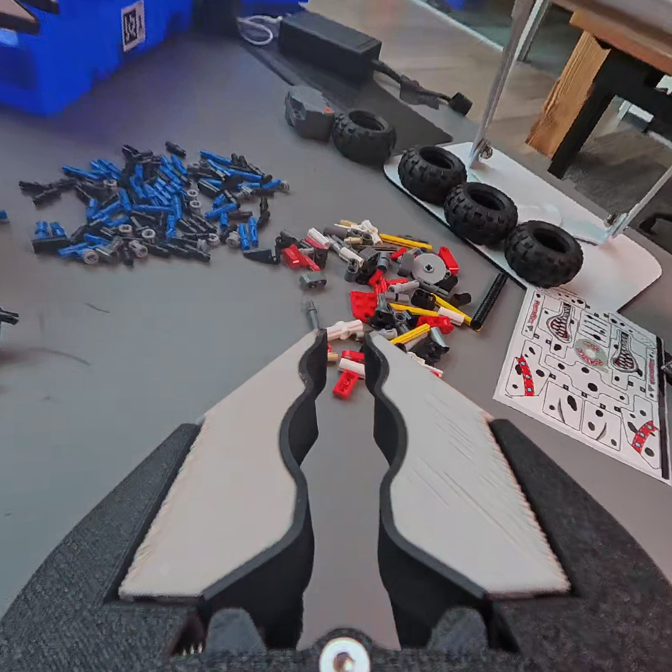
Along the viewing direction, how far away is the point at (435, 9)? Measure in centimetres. roughly 417.6 centimetres
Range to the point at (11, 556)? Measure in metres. roughly 0.150 metres
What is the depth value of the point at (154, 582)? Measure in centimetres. roughly 6.2 centimetres
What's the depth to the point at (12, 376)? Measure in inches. roughly 7.8 inches
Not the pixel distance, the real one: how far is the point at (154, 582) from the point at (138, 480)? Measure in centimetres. roughly 2.2 centimetres
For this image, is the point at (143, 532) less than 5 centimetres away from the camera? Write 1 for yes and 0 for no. 0
